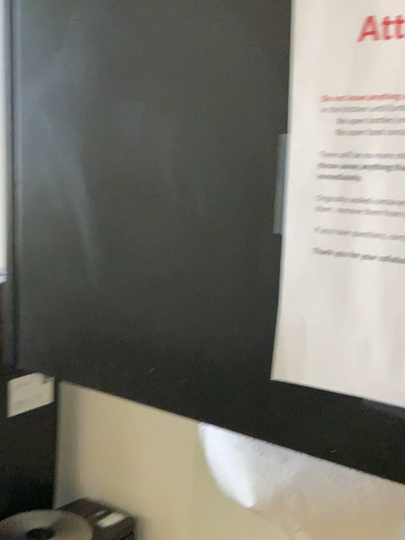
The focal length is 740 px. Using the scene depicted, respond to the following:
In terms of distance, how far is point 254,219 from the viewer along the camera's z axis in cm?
58

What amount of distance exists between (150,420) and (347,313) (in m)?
0.65

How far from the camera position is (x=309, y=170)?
0.54 meters

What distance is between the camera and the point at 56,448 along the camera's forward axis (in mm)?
1219

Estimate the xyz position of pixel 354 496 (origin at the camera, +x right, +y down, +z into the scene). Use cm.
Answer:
(16, 23, 76)

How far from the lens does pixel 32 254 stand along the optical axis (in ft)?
2.37

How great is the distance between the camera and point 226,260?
0.60m

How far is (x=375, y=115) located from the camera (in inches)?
19.9

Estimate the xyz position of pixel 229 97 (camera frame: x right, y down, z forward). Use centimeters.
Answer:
(2, -13, 57)

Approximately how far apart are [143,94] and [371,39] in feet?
0.68

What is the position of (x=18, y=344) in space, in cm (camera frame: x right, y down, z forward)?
(-18, 7, 74)

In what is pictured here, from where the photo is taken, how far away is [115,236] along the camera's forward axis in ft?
2.24

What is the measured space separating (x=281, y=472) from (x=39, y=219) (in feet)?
1.21

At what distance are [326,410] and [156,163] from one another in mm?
248

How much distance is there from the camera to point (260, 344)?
586mm

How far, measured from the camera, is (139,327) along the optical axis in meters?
0.67
